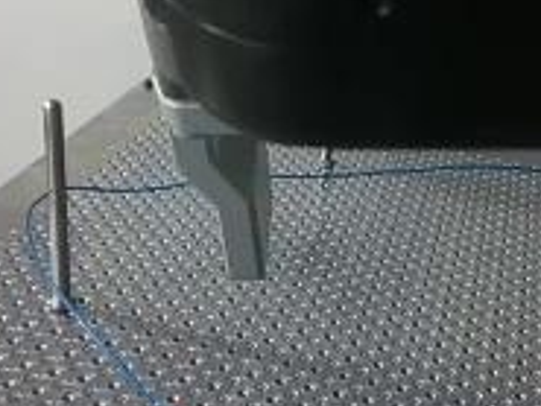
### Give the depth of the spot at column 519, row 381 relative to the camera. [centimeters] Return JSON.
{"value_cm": 60.9}

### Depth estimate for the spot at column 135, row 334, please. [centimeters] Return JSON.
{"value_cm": 63.0}

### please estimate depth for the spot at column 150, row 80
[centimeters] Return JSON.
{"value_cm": 106.7}

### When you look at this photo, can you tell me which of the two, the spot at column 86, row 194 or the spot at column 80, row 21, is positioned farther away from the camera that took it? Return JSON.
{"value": "spot at column 80, row 21"}

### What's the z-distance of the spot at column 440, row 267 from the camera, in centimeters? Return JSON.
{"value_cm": 73.9}

